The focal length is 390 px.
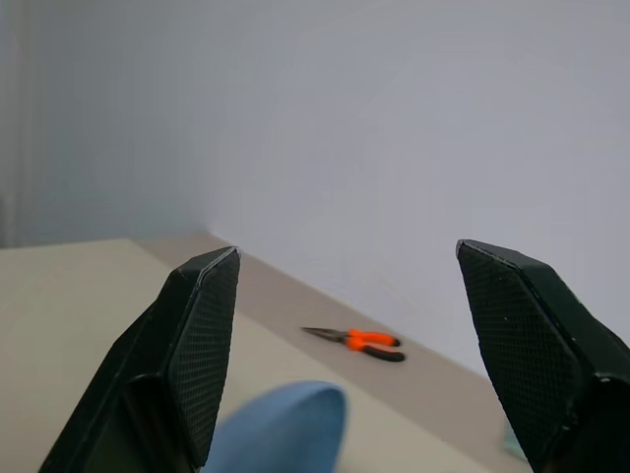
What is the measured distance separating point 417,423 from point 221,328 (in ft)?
1.430

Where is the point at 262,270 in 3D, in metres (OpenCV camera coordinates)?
(-0.097, 0.071, 0.796)

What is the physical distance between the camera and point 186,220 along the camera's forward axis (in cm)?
91.3

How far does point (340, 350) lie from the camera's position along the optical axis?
0.567 m

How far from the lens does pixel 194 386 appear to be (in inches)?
2.63

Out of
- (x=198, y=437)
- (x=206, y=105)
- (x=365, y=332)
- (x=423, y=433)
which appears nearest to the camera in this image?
(x=198, y=437)

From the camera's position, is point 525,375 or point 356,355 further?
point 356,355

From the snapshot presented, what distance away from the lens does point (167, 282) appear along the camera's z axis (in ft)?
0.239

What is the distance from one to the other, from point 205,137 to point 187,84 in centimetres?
12.9

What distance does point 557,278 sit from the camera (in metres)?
0.071

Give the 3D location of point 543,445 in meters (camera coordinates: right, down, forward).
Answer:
(0.040, 0.036, 0.065)

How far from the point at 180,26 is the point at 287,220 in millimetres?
503

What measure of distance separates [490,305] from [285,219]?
0.693 m

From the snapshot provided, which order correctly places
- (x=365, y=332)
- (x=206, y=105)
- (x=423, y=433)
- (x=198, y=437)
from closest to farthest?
(x=198, y=437) → (x=423, y=433) → (x=365, y=332) → (x=206, y=105)

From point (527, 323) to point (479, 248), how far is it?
24mm

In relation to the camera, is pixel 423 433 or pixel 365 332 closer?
pixel 423 433

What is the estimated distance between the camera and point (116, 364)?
5.9 centimetres

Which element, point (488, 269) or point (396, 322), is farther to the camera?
point (396, 322)

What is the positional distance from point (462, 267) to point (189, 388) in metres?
0.071

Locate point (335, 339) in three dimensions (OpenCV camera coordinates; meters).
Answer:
(0.038, 0.156, 0.585)

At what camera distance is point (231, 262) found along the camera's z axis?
0.090m

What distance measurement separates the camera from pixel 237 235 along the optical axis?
83.9 centimetres

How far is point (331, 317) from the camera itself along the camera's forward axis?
659 millimetres
